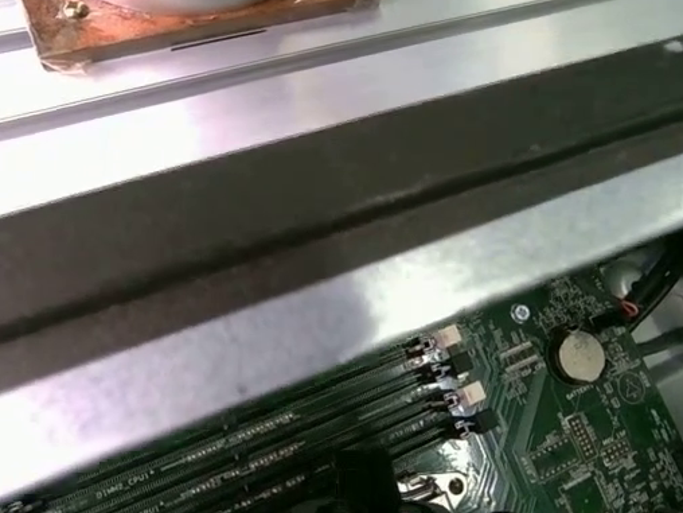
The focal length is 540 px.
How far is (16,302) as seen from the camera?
3.5 centimetres

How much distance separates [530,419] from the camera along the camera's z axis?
0.655ft

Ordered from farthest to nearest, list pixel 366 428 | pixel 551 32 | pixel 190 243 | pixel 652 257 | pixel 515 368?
pixel 551 32 > pixel 652 257 > pixel 515 368 > pixel 366 428 > pixel 190 243

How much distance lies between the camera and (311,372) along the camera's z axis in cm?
4.0

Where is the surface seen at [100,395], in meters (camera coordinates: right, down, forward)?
(-0.017, 0.010, 0.036)

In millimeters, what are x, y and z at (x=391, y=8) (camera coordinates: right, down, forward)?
(25, -122, 263)

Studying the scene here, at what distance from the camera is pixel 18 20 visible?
22.3 cm

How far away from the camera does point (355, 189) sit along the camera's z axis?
43 mm

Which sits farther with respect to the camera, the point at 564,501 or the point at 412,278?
the point at 564,501

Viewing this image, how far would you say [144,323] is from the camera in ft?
0.12

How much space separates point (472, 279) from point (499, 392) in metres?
0.17

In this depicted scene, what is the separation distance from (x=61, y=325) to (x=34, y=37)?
0.738 feet

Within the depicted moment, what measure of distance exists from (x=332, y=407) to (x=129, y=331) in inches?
6.04

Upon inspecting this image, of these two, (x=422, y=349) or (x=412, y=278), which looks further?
(x=422, y=349)

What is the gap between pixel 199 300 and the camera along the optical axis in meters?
0.04

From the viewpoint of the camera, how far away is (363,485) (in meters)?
0.12

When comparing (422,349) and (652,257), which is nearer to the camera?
(422,349)

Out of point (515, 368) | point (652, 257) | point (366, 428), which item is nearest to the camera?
point (366, 428)

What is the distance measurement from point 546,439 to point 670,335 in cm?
9.0

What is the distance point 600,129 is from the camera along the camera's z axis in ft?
0.17

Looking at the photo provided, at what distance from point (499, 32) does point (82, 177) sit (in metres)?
0.21

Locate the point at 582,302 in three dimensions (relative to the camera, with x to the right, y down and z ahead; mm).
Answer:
(99, 19, 218)

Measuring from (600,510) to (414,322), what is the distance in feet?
0.65
